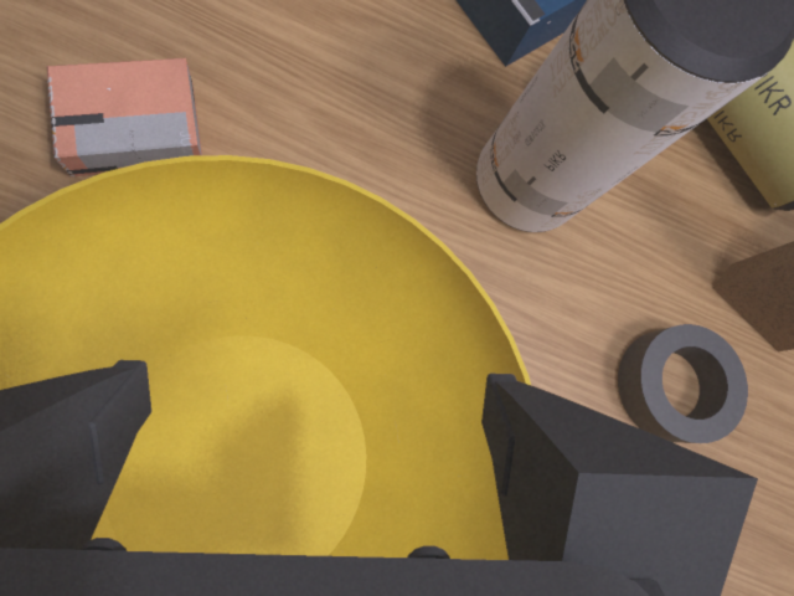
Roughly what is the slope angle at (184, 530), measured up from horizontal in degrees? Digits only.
0

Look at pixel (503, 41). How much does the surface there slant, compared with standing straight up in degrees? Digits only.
0

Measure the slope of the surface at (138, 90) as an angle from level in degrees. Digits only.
0

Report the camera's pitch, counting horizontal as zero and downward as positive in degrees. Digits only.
74

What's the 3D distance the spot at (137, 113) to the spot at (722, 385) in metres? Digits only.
0.276

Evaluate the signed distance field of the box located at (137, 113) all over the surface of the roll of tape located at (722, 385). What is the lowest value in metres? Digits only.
0.209

